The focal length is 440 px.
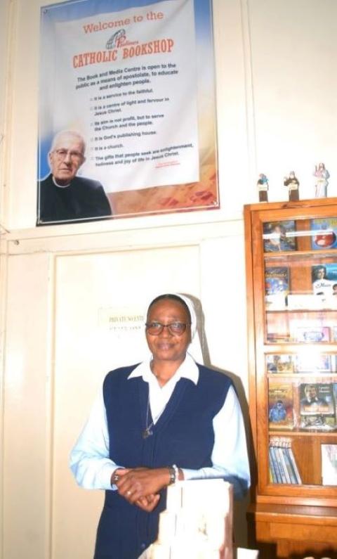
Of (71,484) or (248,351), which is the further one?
(71,484)

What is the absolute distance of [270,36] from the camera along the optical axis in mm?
2506

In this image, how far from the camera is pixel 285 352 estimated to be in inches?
80.4

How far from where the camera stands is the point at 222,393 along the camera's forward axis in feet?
5.71

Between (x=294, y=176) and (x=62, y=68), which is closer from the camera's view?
(x=294, y=176)

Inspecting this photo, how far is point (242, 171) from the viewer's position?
2434mm

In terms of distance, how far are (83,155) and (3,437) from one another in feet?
5.79

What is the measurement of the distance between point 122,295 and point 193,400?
97 cm

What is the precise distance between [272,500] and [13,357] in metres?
1.64

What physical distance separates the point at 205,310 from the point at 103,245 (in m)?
0.72

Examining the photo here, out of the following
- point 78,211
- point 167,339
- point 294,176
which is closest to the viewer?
point 167,339

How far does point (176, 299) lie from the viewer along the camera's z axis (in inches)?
73.9

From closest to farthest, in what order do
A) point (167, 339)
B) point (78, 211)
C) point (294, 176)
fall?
point (167, 339)
point (294, 176)
point (78, 211)

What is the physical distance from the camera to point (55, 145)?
109 inches

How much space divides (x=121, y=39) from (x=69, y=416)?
232 centimetres

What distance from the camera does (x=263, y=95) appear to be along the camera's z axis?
2.48 meters

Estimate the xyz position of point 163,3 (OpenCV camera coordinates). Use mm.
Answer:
(-32, -1694, 2684)

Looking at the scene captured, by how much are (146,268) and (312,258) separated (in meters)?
0.92

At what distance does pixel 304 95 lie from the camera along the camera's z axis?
2424 millimetres

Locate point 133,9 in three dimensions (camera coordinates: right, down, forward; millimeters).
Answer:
(-217, -1687, 2734)

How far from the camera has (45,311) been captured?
8.60ft

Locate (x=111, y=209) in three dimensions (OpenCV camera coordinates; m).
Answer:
(-0.34, -0.42, 2.61)
